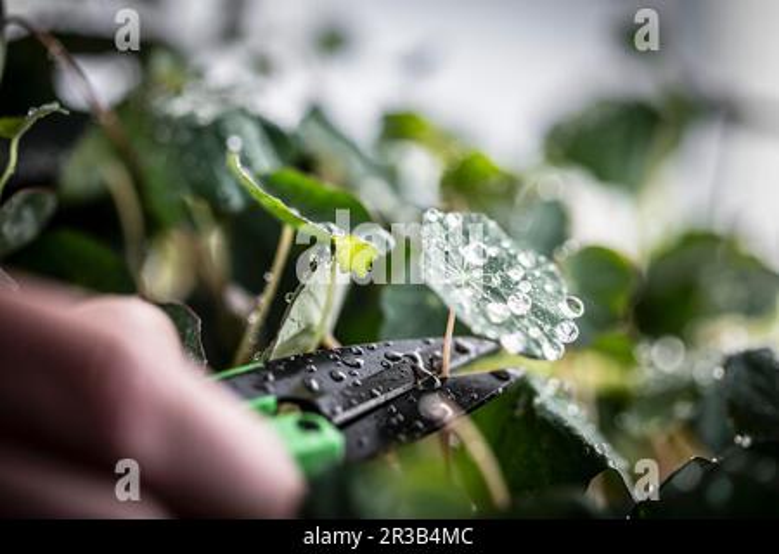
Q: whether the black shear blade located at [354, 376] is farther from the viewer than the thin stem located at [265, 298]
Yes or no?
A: No.
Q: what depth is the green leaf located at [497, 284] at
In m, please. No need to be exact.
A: 0.24
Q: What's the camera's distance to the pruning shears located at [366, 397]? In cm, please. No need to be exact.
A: 23
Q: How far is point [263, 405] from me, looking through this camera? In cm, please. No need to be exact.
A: 22
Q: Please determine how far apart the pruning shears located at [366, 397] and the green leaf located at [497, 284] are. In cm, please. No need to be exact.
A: 4
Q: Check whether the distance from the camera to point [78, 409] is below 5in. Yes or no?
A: No.
